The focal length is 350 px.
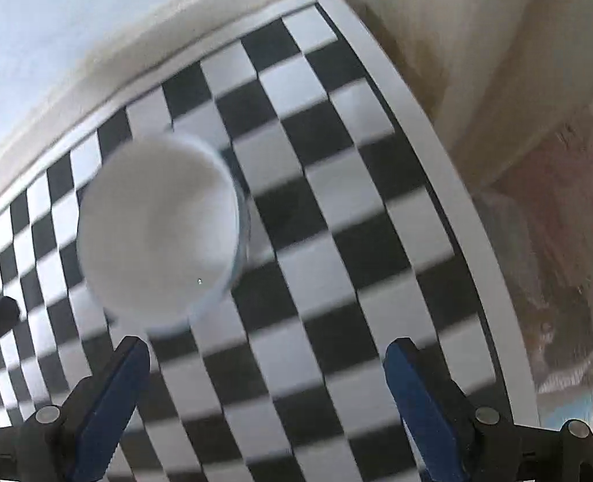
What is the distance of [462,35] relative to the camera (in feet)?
0.514

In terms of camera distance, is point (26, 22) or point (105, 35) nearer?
point (26, 22)

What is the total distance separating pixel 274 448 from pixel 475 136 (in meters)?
0.286

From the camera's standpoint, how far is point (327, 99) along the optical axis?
211mm

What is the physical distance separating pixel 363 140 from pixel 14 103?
27.2cm

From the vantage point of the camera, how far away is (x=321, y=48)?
216 millimetres

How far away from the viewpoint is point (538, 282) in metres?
0.583

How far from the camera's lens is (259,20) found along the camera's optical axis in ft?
0.749

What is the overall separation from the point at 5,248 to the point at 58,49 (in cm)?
21.2

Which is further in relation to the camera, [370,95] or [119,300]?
[370,95]

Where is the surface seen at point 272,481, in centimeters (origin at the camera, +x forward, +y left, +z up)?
(19.6, 1.3, -16.1)

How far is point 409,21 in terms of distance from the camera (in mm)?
198

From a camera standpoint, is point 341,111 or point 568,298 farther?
point 568,298

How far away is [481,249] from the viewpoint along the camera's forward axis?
182 mm

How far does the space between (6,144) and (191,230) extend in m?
0.213

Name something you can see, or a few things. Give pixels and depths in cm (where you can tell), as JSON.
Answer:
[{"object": "bluish outer wall", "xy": [245, 232]}, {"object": "side wall", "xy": [470, 0], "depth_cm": 12.8}]

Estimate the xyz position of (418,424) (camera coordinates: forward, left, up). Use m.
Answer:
(0.080, -0.033, -0.048)

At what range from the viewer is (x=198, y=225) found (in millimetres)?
222
